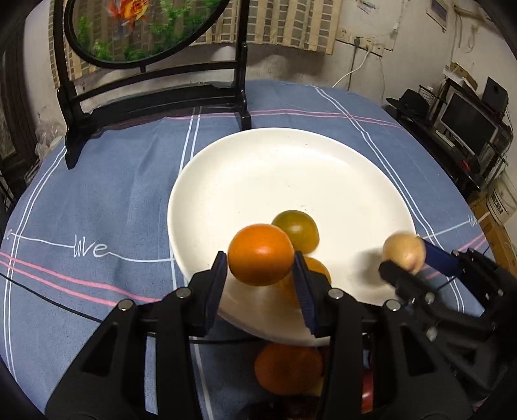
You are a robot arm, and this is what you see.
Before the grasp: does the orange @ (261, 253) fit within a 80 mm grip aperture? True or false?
True.
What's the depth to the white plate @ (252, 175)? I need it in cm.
22.9 cm.
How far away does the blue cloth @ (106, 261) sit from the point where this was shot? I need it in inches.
5.5 in.
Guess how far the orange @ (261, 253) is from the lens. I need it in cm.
9.8 cm.
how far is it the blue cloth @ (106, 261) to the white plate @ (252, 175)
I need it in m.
0.183 m.
